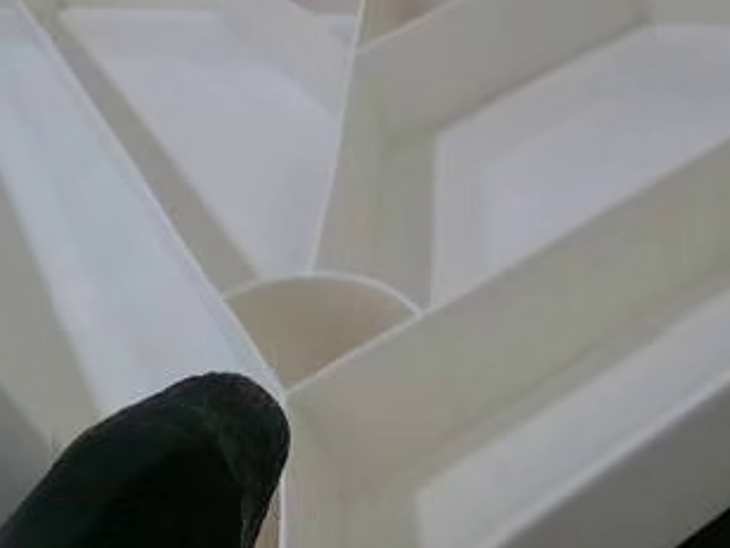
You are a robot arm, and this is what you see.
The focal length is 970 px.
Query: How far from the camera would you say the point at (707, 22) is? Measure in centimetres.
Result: roughly 29.8 cm
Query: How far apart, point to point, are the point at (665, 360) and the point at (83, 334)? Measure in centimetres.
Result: roughly 13.8 cm
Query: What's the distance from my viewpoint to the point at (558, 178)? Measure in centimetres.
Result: roughly 25.6 cm
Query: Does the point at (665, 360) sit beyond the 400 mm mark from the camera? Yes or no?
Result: no
